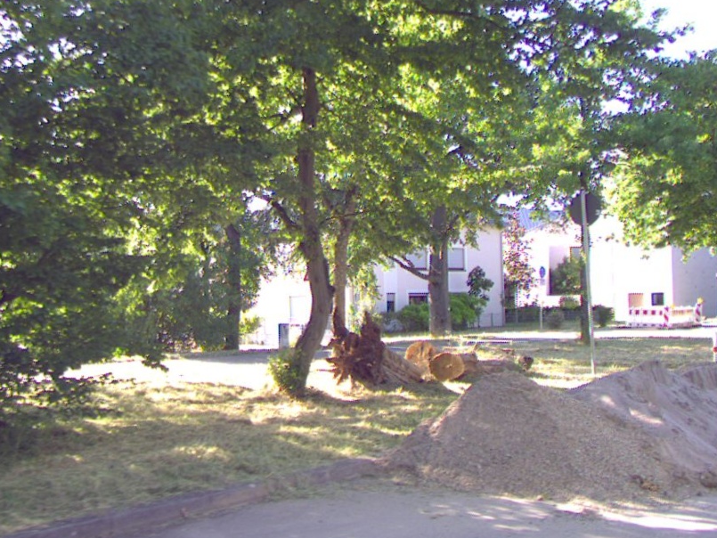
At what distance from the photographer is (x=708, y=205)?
3100 centimetres

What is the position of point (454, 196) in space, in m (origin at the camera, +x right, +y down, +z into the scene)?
(1.42, -1.08, 14.58)

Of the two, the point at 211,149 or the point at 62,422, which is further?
the point at 62,422

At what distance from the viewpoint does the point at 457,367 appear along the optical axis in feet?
49.6

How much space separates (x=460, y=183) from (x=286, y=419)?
238 inches

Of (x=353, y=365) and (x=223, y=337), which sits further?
(x=223, y=337)

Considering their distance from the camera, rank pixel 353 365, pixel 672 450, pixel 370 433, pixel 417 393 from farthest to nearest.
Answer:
pixel 353 365 → pixel 417 393 → pixel 370 433 → pixel 672 450

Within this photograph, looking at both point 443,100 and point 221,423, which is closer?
point 221,423

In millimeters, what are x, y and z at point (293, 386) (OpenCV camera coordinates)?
(-993, 1688, 13298)

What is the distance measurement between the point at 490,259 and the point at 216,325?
38048 millimetres

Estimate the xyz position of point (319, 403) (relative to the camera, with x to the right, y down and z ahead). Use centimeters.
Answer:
(-56, 176, 1214)

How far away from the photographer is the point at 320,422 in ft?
33.2

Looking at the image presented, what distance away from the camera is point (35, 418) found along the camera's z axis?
9.36 m

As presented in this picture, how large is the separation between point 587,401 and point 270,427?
3177 millimetres

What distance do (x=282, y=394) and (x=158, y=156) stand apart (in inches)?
197

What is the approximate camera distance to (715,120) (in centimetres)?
2980

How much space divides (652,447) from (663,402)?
5.71 feet

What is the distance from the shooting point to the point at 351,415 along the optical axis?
11.1 meters

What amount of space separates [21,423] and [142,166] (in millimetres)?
3017

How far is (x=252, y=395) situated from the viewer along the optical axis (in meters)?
13.0

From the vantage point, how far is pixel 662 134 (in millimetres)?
27467

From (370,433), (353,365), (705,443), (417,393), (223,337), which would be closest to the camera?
(705,443)

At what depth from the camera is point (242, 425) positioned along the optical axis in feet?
32.4
